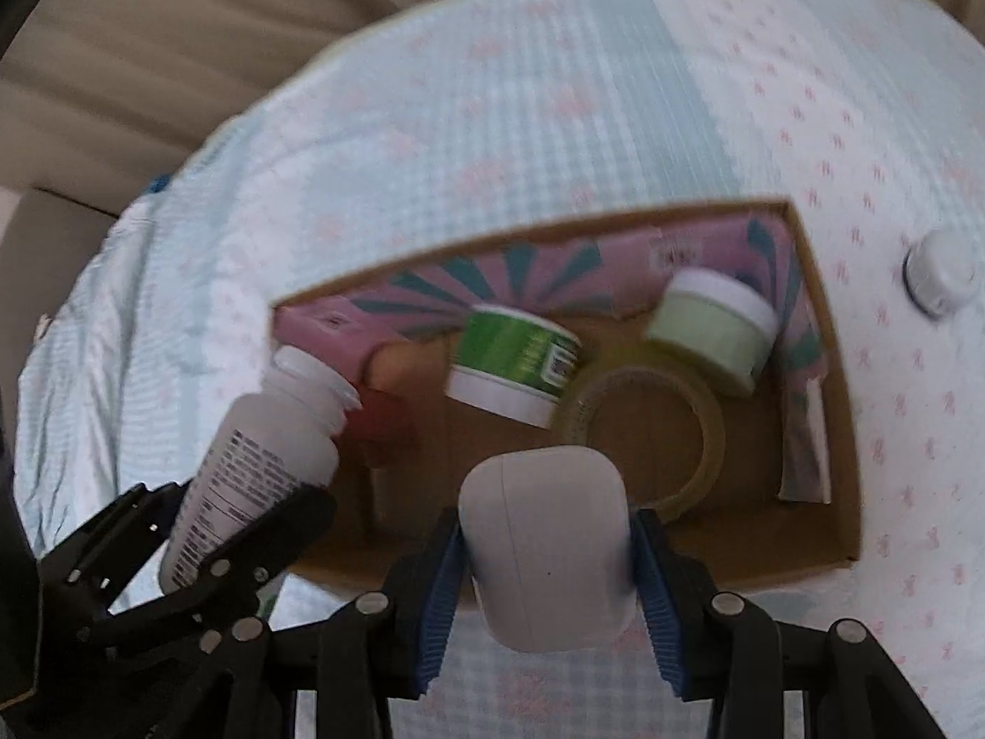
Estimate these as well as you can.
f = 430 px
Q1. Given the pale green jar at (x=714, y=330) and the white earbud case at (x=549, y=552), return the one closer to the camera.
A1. The white earbud case is closer.

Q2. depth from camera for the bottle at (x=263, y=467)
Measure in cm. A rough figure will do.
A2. Approximately 12 cm.

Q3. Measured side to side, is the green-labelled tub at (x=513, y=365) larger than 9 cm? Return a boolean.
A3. False

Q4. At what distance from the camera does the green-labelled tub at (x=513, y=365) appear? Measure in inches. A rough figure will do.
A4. That's 9 in.

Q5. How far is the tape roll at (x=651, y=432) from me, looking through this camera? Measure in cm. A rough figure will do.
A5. The tape roll at (x=651, y=432) sits about 25 cm away.

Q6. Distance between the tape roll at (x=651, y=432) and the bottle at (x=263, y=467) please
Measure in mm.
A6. Looks like 198 mm.

